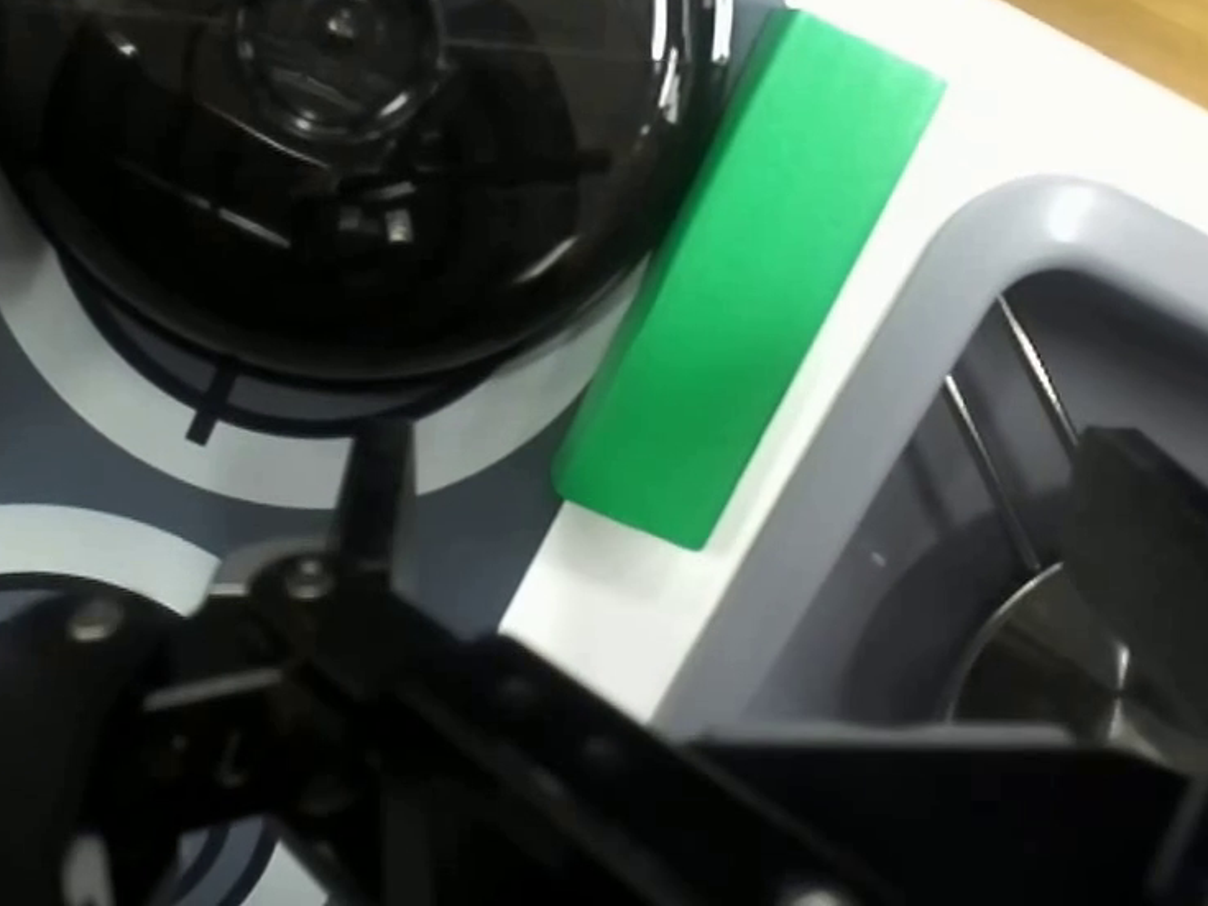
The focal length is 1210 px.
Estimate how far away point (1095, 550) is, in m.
0.153
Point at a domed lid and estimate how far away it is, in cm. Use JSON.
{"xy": [179, 134], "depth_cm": 19.1}
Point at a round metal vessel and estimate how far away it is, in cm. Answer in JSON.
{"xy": [1032, 653], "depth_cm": 30.5}
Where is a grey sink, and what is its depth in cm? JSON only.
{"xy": [901, 397], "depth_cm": 22.0}
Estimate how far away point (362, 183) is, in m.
0.195
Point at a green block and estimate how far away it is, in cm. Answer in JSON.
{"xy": [755, 283], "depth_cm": 19.9}
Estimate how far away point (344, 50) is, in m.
0.187
